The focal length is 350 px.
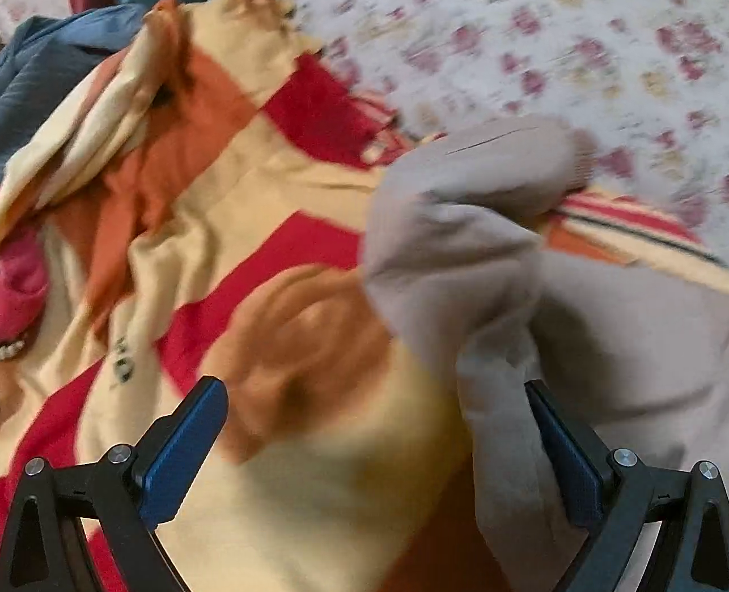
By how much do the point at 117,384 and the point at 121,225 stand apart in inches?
4.47

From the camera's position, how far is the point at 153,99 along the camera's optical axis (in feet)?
0.677

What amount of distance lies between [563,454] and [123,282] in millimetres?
247

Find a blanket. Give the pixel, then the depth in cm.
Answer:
[240, 213], 24.9 cm

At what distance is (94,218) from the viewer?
189 mm

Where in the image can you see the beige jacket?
[659,371]

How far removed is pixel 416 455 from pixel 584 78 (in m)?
0.288

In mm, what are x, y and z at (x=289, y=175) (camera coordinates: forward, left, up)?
(263, 60, 95)

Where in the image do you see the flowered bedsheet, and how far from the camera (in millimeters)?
(602, 43), 175 millimeters

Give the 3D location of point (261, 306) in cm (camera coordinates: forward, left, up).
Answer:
(19.7, 6.0, -0.6)

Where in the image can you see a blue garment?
(30, 82)

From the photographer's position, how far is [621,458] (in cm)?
6.1

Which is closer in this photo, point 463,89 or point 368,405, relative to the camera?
point 368,405

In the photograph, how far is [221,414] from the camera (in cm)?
10.4

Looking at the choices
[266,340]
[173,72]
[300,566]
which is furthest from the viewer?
[173,72]

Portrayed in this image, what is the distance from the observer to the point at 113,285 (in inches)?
7.38

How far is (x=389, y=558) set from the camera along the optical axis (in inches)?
4.09

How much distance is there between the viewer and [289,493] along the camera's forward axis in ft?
0.378

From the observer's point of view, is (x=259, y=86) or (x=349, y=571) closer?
(x=349, y=571)

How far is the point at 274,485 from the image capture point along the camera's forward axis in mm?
117

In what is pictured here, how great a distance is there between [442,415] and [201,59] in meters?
0.318
